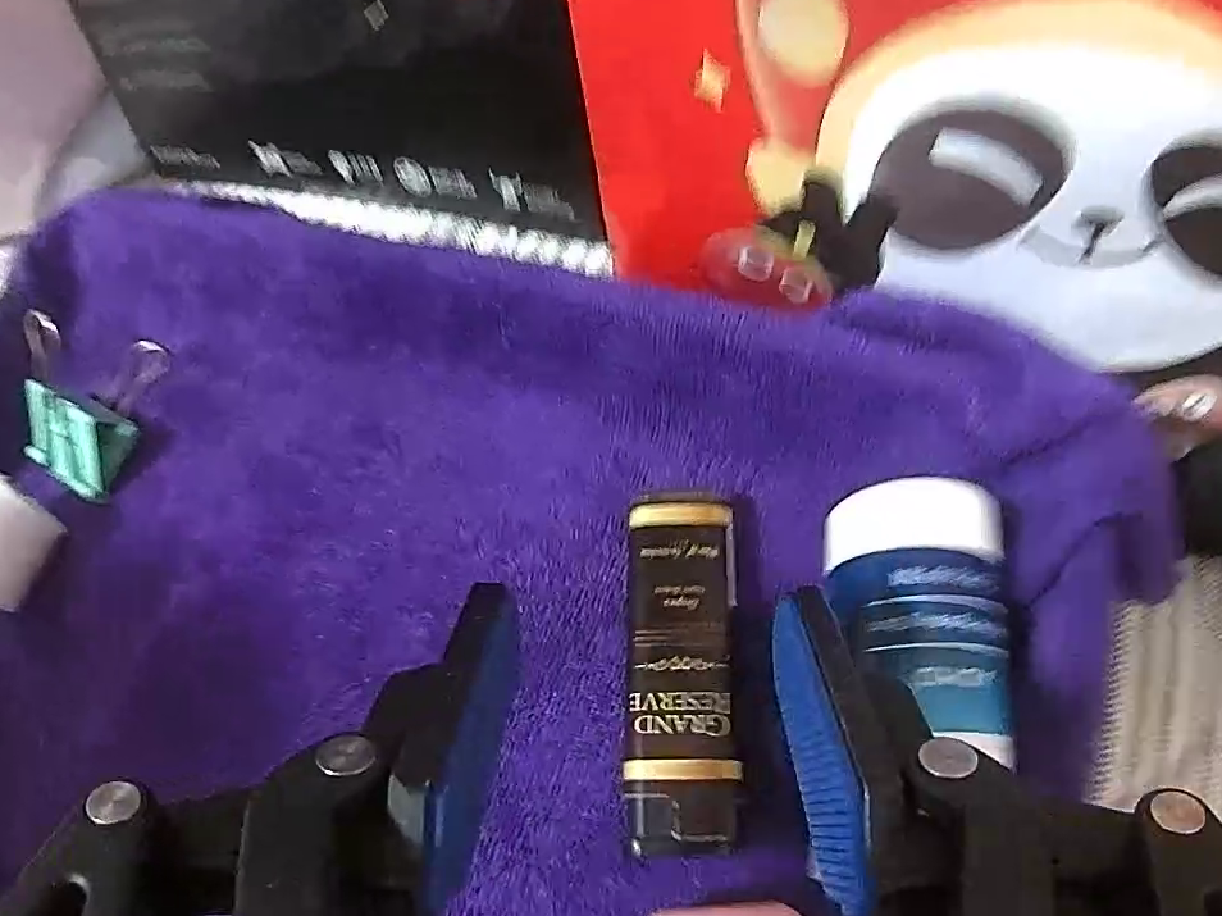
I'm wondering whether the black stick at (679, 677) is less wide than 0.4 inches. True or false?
false

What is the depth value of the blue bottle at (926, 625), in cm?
12.9

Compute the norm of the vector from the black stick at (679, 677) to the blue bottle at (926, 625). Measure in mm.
50

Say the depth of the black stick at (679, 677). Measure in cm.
15.0

